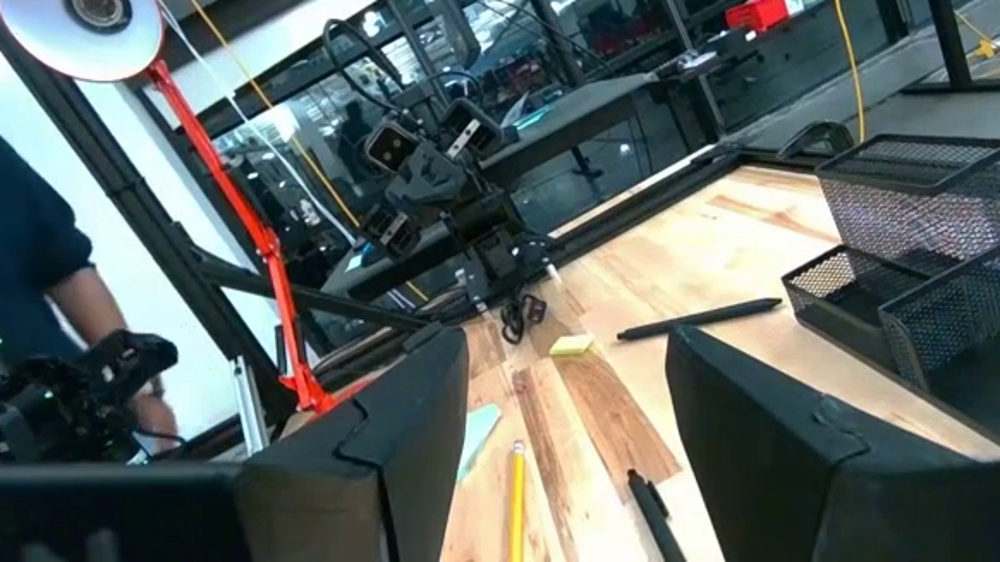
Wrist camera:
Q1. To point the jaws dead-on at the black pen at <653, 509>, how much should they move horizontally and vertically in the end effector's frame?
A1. 6.5 cm right, 19.4 cm down

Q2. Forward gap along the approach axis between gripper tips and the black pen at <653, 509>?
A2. 15.1 cm

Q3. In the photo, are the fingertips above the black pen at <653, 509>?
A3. yes

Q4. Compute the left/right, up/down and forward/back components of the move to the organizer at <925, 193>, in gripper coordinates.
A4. 21.1 cm right, 2.1 cm down, 20.1 cm forward

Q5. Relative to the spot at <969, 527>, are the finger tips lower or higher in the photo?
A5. higher

